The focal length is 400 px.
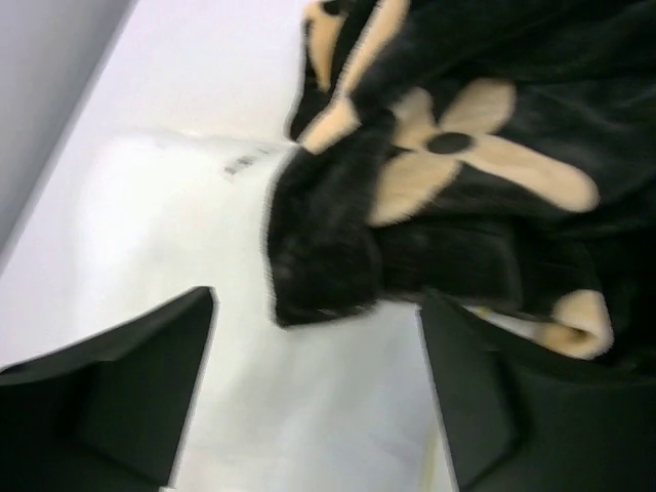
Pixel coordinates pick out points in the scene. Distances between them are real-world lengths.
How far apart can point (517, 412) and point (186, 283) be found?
0.863ft

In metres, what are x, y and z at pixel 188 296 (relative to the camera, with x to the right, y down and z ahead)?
(-0.048, 0.015, 0.134)

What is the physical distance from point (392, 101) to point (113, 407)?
0.19 m

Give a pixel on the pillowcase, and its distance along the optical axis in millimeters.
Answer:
(451, 196), 203 millimeters

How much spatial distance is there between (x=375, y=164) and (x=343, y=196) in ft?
0.08

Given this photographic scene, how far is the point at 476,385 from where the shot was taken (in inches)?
3.73

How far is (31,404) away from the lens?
0.203 ft

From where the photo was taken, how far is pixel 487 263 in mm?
212

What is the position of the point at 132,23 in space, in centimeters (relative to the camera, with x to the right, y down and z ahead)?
(-19.6, -22.6, 39.2)

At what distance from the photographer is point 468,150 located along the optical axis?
21.1 cm

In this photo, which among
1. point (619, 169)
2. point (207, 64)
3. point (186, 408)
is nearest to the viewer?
point (186, 408)

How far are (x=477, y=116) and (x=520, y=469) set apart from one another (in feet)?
0.64

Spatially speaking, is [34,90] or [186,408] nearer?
[186,408]

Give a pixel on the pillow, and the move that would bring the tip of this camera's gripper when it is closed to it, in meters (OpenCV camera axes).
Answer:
(175, 247), offset (-0.110, -0.019, 0.149)

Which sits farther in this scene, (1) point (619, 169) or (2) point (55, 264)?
(2) point (55, 264)

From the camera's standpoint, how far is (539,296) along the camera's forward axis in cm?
23.2

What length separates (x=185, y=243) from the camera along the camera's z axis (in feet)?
0.97

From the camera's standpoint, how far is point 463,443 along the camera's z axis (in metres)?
0.10

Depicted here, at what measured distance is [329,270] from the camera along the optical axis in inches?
8.03
